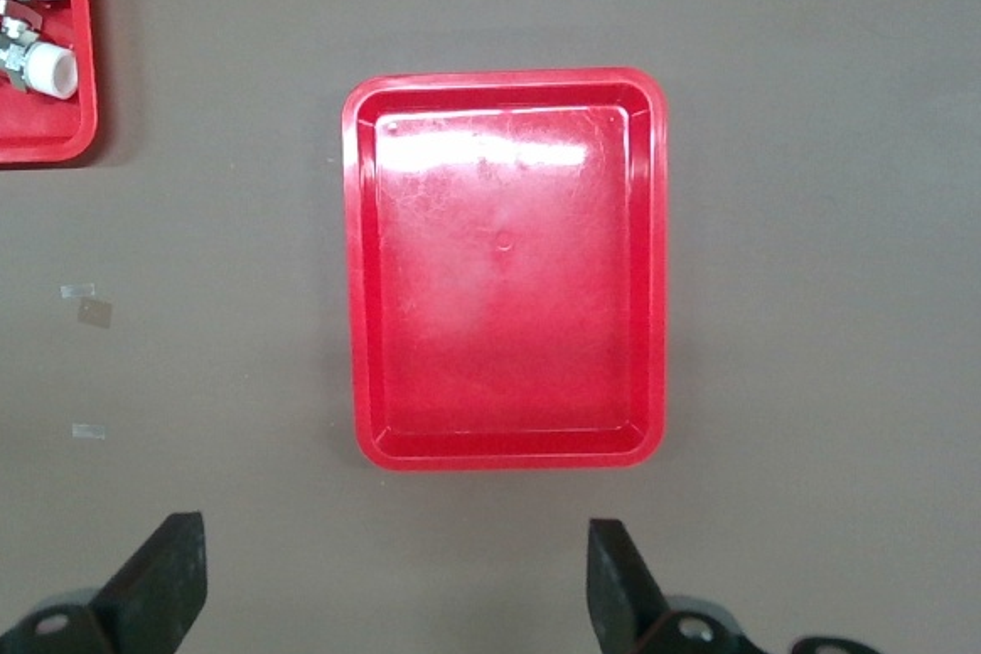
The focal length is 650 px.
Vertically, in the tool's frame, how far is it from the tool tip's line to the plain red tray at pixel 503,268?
Up by 34mm.
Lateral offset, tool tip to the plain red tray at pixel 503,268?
Right by 65mm.
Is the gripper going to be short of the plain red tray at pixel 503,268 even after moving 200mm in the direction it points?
Yes.
